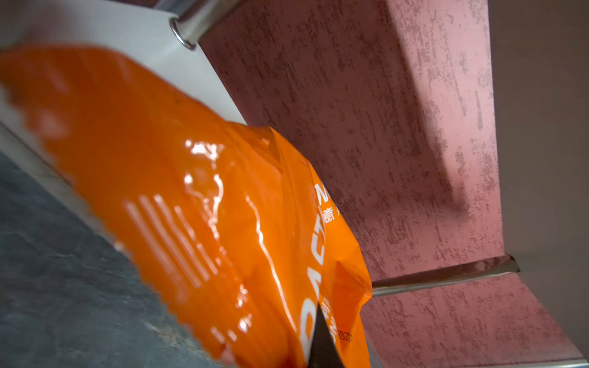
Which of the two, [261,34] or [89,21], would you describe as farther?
[261,34]

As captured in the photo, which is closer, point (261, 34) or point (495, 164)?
point (261, 34)

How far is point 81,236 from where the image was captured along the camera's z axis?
144mm

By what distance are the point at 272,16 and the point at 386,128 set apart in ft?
0.87

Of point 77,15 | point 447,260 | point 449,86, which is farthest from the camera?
point 447,260

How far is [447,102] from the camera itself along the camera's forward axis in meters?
0.35

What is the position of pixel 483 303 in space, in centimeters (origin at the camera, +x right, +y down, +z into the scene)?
(50.7, 29.9, 54.7)

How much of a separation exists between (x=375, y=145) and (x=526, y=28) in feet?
0.80

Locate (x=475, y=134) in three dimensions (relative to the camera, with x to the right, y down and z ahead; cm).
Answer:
(32.1, -7.9, 36.2)

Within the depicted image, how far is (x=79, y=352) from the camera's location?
0.13 metres

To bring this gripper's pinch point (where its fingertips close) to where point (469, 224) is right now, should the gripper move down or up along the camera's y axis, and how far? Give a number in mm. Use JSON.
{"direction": "down", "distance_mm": 32}

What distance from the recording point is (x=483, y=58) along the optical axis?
0.32 meters

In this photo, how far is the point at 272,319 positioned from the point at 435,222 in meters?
0.51

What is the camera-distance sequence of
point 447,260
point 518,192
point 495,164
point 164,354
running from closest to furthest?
1. point 164,354
2. point 518,192
3. point 495,164
4. point 447,260

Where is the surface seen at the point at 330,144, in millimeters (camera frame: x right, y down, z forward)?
(78, -72, 417)

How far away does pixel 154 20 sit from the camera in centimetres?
18.7

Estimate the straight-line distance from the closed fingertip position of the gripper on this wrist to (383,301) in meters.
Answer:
0.64

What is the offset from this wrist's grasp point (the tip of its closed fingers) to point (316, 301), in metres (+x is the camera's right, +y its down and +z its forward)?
(0.010, -0.010, -0.018)

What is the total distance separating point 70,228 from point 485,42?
1.705 ft

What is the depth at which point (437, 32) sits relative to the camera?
31.0 cm

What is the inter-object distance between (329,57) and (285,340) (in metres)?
0.38

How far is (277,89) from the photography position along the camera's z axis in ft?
1.27

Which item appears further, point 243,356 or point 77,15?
point 77,15

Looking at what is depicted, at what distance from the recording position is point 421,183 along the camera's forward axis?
0.42 metres

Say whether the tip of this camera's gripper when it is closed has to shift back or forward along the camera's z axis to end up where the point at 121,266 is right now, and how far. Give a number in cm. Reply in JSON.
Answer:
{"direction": "forward", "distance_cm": 6.6}

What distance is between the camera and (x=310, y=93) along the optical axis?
38.1 centimetres

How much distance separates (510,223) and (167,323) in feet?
1.41
